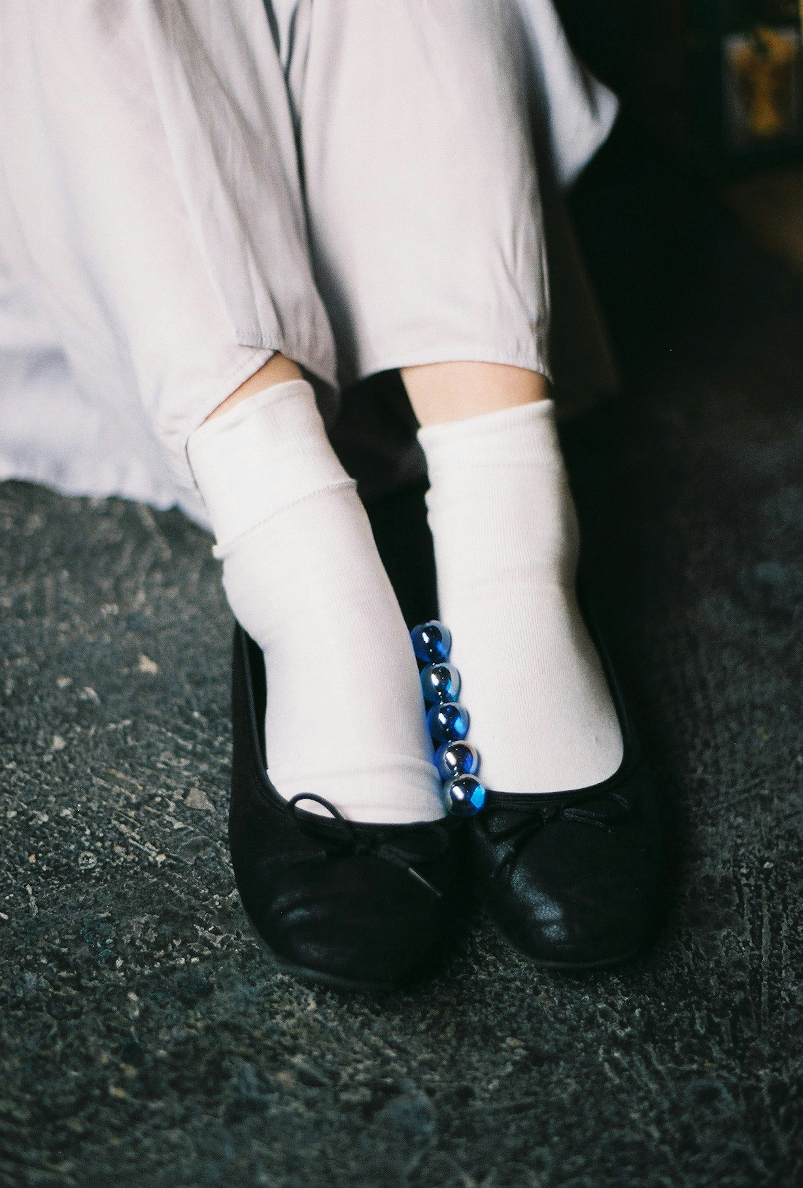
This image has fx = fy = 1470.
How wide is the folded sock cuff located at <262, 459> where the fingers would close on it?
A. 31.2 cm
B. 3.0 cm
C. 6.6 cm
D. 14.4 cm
C
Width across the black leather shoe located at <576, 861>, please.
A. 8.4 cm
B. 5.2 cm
A
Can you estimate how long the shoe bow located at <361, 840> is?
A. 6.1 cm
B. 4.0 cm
A
